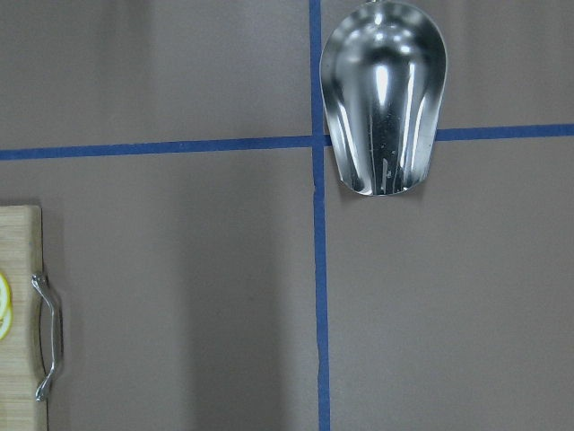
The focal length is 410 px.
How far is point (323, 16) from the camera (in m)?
0.364
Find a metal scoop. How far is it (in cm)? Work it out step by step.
Position in the image: (383, 60)
Edge pixels: (324, 98), (441, 98)
Apparent span = 441 − 324 = 117 px
True span ≈ 9.0 cm
Distance = focal length × true span ÷ apparent span = 410 × 9.0 ÷ 117 = 31.5 cm
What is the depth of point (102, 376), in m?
0.383
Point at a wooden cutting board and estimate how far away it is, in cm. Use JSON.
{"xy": [22, 413], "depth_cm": 37.6}
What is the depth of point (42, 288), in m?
0.376
